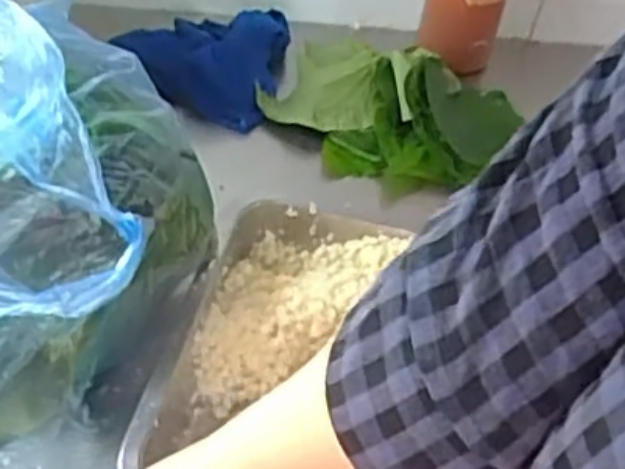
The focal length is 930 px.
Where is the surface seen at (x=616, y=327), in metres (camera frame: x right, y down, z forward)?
(0.079, 0.024, 0.253)

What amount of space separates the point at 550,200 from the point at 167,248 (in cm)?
29.9

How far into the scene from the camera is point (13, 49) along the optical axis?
0.438 m

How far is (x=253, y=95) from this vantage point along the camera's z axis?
757mm

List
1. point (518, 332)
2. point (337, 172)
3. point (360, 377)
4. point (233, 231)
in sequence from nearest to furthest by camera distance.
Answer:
point (518, 332), point (360, 377), point (233, 231), point (337, 172)

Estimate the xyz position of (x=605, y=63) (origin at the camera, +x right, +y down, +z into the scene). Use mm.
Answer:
(82, -48, 270)

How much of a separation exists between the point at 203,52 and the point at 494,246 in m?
0.515

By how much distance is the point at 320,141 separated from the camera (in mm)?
746

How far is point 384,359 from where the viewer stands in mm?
286

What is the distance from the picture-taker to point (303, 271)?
2.035ft

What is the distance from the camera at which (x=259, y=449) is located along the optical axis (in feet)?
0.988

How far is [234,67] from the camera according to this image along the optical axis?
0.754 metres

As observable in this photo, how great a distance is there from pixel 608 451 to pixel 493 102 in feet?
1.903

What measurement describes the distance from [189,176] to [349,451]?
27.6 centimetres

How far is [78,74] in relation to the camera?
52.0cm

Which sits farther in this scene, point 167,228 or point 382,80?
point 382,80

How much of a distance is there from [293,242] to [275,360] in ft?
0.352

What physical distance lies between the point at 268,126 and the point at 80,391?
322mm

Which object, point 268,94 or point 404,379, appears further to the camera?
point 268,94

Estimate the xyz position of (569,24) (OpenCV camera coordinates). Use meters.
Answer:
(0.241, -0.199, 0.903)

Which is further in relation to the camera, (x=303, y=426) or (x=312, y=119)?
(x=312, y=119)

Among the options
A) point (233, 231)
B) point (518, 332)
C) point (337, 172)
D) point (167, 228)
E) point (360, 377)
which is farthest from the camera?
point (337, 172)

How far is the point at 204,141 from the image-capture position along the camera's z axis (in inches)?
28.37
